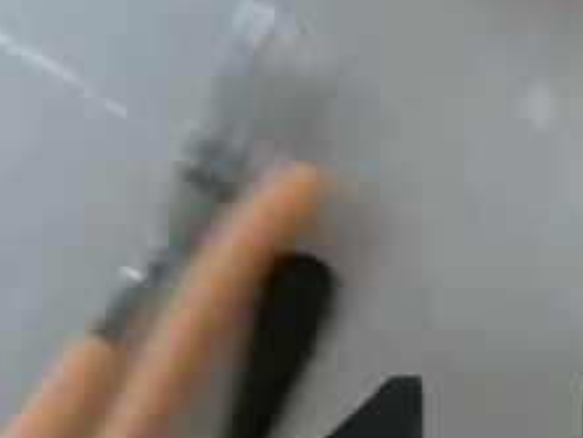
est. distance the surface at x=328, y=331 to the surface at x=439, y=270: 3.2 centimeters
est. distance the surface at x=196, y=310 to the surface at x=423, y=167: 6.6 centimeters
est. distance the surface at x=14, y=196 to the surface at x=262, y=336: 7.8 centimeters
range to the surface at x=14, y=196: 24.1 centimeters
